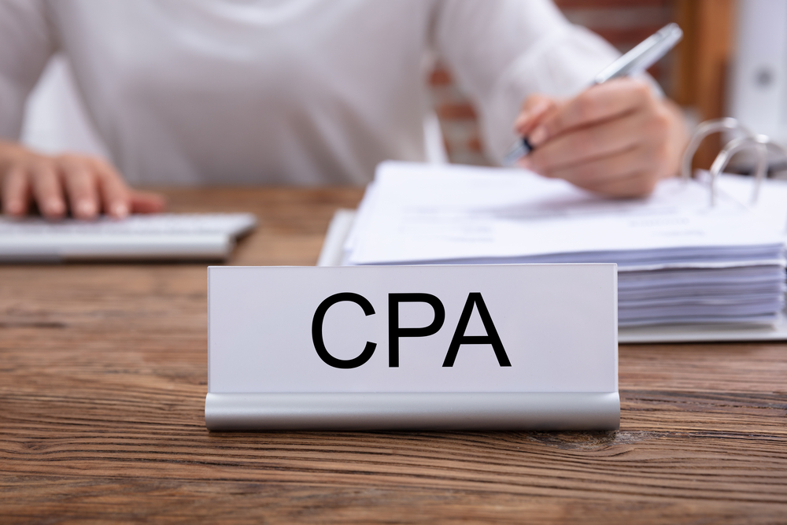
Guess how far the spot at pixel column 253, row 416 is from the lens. Approximately 275 mm.
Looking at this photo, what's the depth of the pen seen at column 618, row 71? 439 mm from the camera.
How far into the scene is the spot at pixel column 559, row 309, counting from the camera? I'd estimate 272 mm.
